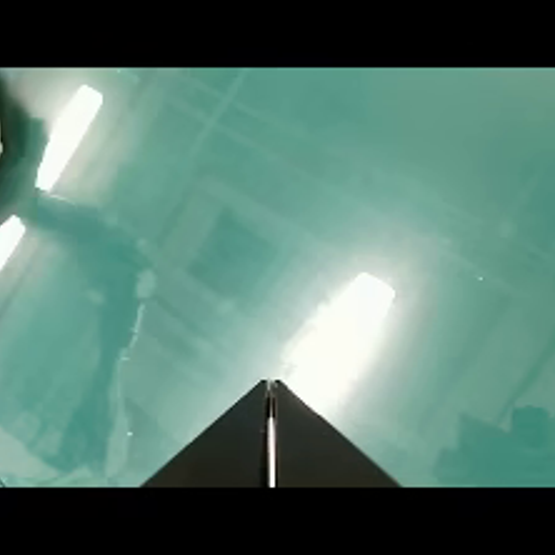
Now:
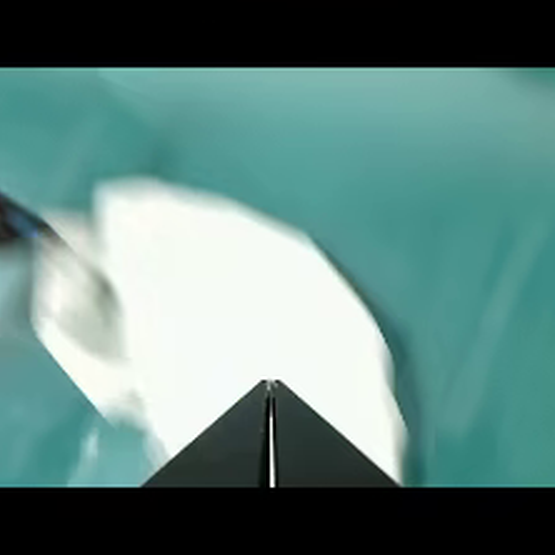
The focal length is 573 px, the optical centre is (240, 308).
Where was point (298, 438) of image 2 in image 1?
on the gripper
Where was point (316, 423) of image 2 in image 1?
on the gripper
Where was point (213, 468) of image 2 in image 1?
on the gripper
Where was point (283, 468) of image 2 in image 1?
on the gripper
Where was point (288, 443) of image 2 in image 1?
on the gripper
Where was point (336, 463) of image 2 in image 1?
on the gripper
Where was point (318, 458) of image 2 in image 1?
on the gripper
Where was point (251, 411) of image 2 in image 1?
on the gripper
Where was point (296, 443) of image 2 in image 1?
on the gripper
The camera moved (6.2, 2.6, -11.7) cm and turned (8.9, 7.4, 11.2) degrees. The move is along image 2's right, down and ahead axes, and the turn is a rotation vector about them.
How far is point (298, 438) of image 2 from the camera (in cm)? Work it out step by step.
In image 1: it moves with the camera, so can't triangulate
Depth ≈ 12.4 cm
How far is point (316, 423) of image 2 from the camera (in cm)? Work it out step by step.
In image 1: it moves with the camera, so can't triangulate
Depth ≈ 13.3 cm
